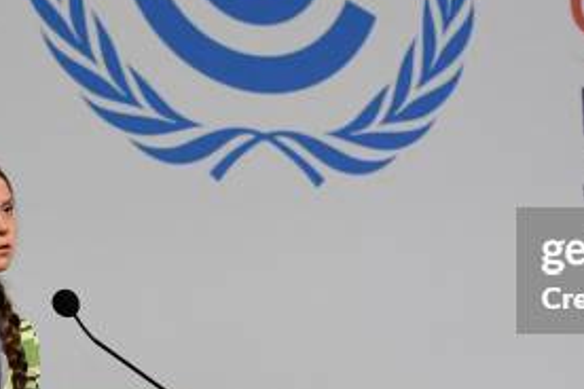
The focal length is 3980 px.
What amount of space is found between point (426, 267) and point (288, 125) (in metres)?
0.56

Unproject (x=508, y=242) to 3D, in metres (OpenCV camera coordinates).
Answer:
(0.59, 0.13, 10.86)

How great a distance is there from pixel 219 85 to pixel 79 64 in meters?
0.49

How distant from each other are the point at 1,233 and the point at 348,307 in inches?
137

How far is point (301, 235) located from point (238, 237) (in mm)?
208

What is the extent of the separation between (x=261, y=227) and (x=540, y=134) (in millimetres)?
1150

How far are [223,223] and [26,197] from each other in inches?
25.1

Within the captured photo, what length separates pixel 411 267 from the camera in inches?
418

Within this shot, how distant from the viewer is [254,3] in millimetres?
10671

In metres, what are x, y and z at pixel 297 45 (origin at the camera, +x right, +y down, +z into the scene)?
(0.01, -0.40, 10.66)

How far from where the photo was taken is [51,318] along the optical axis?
9894mm

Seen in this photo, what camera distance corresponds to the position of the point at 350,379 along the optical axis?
409 inches

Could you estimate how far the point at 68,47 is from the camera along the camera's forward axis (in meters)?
10.1

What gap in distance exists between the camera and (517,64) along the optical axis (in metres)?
11.1

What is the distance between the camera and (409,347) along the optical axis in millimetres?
10566

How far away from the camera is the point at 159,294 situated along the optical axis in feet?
32.9

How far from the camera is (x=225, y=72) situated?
10.5m

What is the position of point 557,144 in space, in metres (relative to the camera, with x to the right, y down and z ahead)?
(0.74, -0.14, 11.14)
